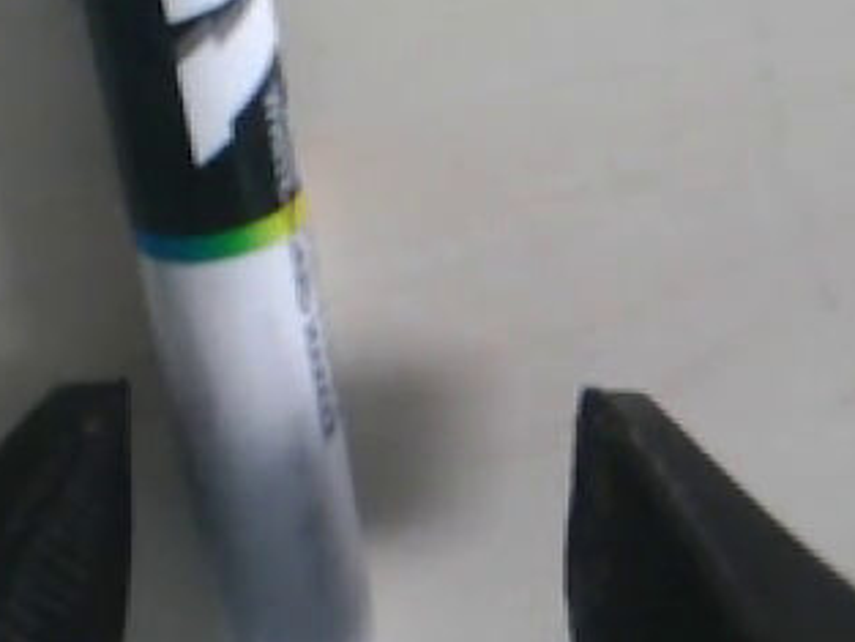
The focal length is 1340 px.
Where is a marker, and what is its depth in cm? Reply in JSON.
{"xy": [260, 438], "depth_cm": 11.7}
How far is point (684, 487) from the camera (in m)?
0.097
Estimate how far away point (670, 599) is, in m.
0.091
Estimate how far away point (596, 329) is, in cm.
12.8
